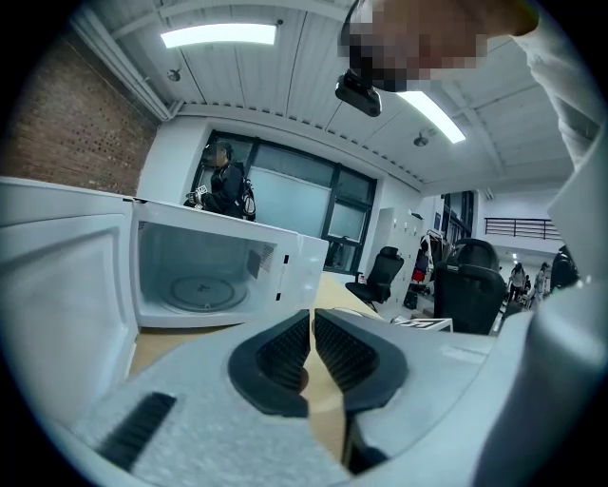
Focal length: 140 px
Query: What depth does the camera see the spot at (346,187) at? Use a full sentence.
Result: The distance between the camera and the spot at (346,187) comes out to 9.2 ft.
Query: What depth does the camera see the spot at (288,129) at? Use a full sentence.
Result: The distance between the camera and the spot at (288,129) comes out to 6.8 ft.
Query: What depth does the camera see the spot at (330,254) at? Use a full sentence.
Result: The distance between the camera and the spot at (330,254) comes out to 9.5 ft.
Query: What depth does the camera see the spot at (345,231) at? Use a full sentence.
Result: The distance between the camera and the spot at (345,231) comes out to 9.5 ft.
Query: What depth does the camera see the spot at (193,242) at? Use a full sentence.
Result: The distance between the camera and the spot at (193,242) comes out to 1.3 ft.
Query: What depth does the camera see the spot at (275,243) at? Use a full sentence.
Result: The distance between the camera and the spot at (275,243) comes out to 1.1 ft.
